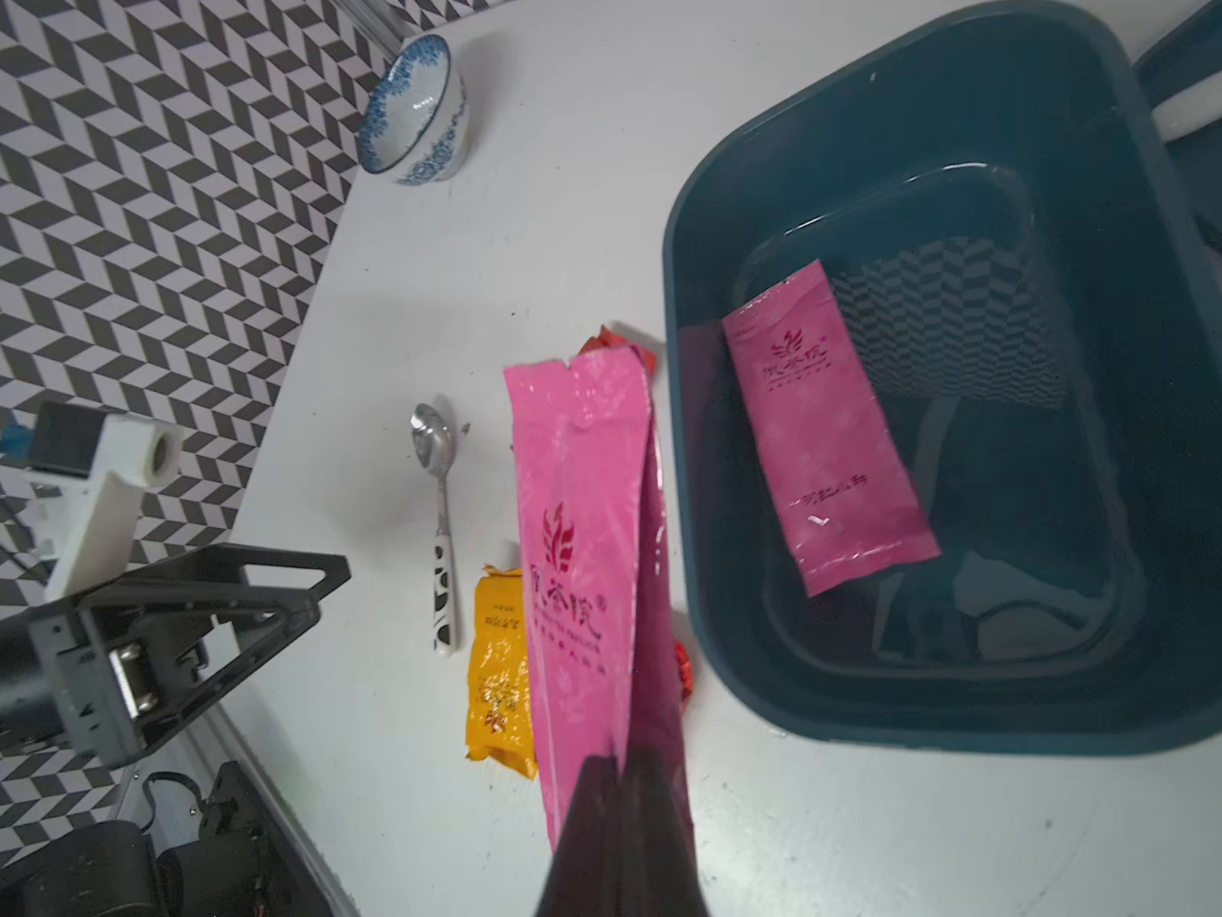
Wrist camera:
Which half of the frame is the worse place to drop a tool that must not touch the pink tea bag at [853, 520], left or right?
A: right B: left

A: right

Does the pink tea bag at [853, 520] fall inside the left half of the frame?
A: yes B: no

B: no

